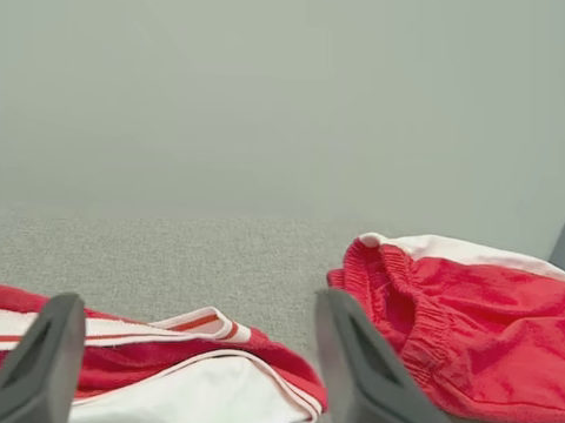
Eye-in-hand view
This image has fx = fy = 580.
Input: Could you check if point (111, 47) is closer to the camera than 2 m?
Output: yes
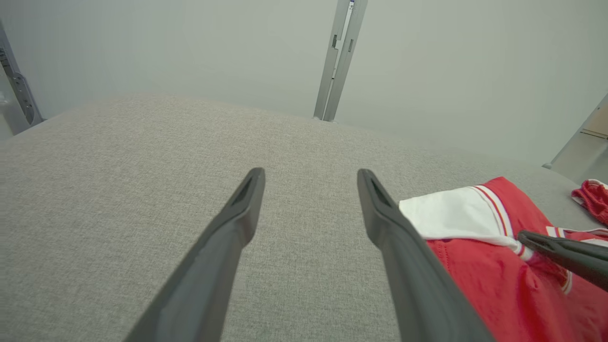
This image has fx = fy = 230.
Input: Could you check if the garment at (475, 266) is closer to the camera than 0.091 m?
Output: no
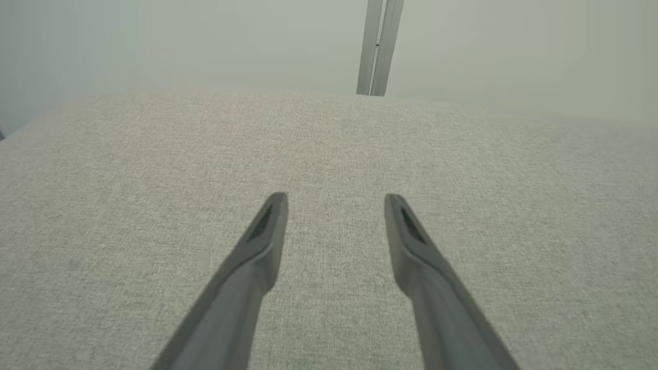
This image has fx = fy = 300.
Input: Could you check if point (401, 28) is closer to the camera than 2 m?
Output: yes
